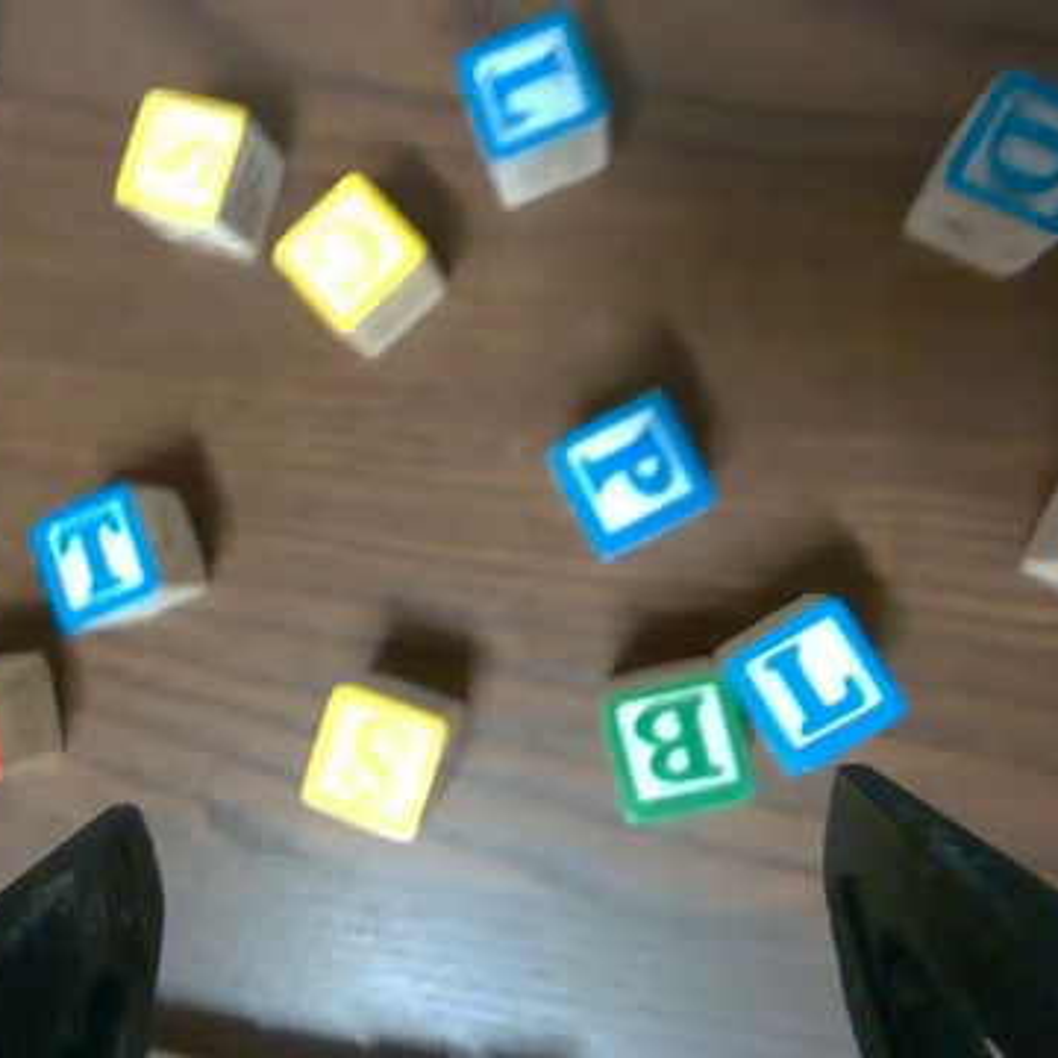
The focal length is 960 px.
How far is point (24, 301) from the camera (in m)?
0.287
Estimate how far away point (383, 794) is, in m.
0.230
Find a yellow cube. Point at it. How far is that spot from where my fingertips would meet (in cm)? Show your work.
Where the fingertips would meet: pixel (461, 874), depth ≈ 9.5 cm
Yellow cube: pixel (351, 260), depth ≈ 23.7 cm
Ahead = object depth - fingertip depth = 23.7 - 9.5 = 14.2 cm
Right of the fingertips ≈ -2.8 cm
Down from the fingertips ≈ -10.1 cm
Total distance = sqrt(ahead^2 + right^2 + down^2) = sqrt(14.2^2 + (-2.8)^2 + (-10.1)^2) = 17.6 cm
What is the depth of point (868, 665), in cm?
21.2
